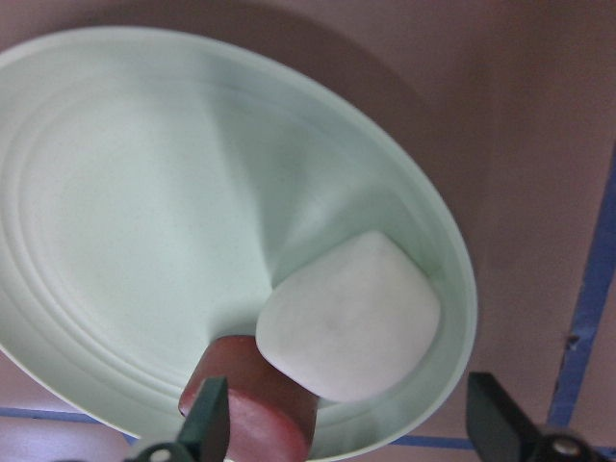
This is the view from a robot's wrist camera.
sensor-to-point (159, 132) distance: 148 millimetres
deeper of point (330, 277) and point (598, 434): Point (598, 434)
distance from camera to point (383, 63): 130 millimetres
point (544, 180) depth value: 142 millimetres
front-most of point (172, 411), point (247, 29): Point (247, 29)
